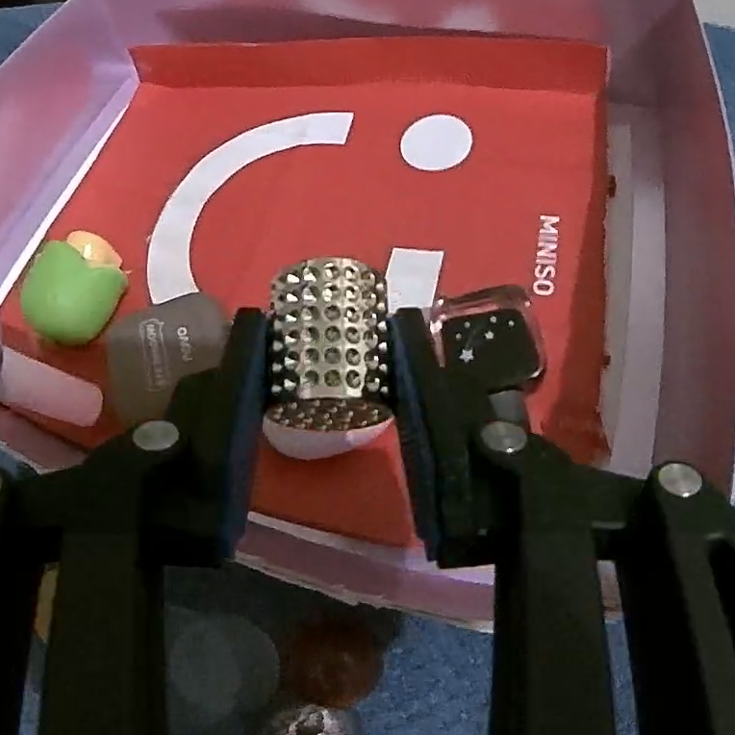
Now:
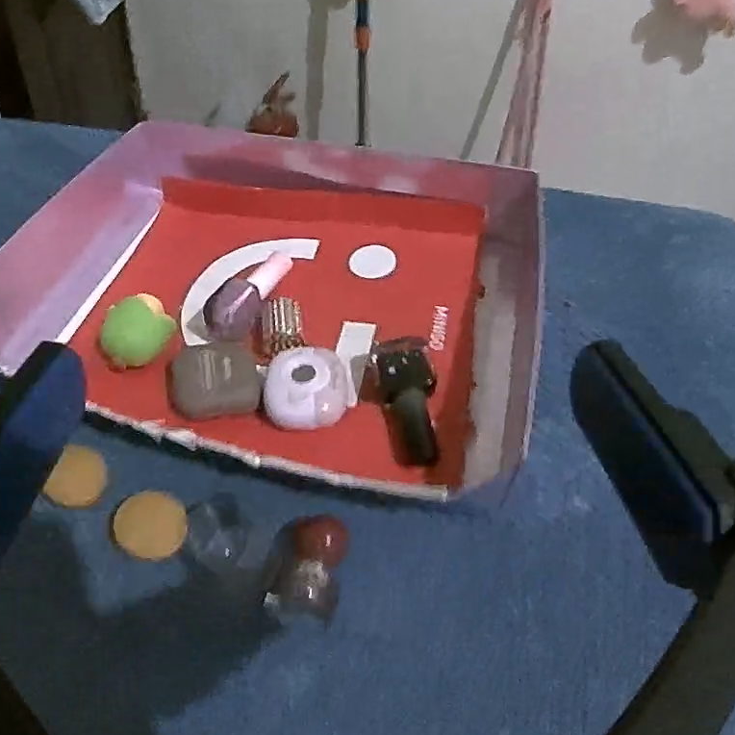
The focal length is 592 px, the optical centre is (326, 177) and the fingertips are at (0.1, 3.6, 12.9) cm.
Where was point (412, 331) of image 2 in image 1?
[501, 269]
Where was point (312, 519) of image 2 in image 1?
[329, 620]
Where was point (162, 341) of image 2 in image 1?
[106, 302]
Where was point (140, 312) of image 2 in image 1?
[70, 261]
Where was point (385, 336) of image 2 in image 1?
[458, 277]
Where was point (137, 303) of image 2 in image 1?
[66, 247]
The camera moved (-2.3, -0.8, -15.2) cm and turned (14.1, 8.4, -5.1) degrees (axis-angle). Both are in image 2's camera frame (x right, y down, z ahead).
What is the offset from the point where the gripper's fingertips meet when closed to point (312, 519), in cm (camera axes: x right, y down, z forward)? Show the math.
In image 1: (329, 620)
Lens distortion: too large to triangulate
Depth ≈ 24.2 cm
Right of the camera ≈ -0.7 cm
Down from the camera ≈ 15.9 cm
From the fingertips = (right, down, depth) − fingertips = (-0.7, 15.9, 24.2) − (0.1, 3.6, 12.9) = (-0.8, 12.3, 11.3) cm
Between the fingers? no
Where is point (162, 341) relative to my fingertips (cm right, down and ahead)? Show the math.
In image 1: (106, 302)
Lens distortion: large, but it mostly cancels out here
With the camera's turn undone = (106, 302) rotated by (-14.1, -8.4, 5.1) degrees = (-44, 454)
Disparity in x = -44 − 162 = -206 px
Pixels from centre = -44 − 326 = -370 px
Depth = (focal length × move right − pixels from centre × move ahead) / disparity = (592 × (-2.3) − (-370) × (-15.2)) / (-206) = (-1361.6 − 5624) / (-206) = -6985.6 / (-206) = 33.9 cm
Right of the camera ≈ -10.0 cm
Down from the camera ≈ 9.9 cm
From the fingertips = (right, down, depth) − fingertips = (-10.0, 9.9, 33.9) − (0.1, 3.6, 12.9) = (-10.1, 6.3, 21.0) cm
Between the fingers? no
